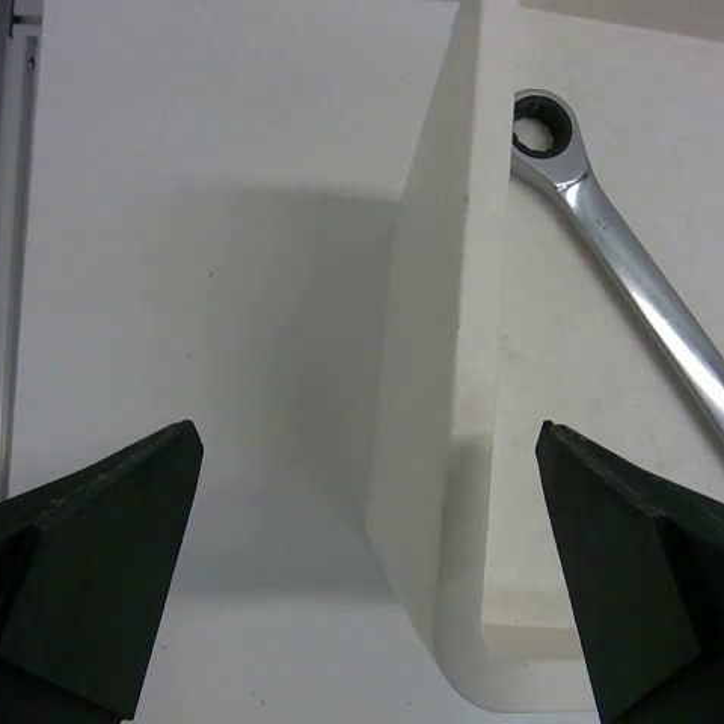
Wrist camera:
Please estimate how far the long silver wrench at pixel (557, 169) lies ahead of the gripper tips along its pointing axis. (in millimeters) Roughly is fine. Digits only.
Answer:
115
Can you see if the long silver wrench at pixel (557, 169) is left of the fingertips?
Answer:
no
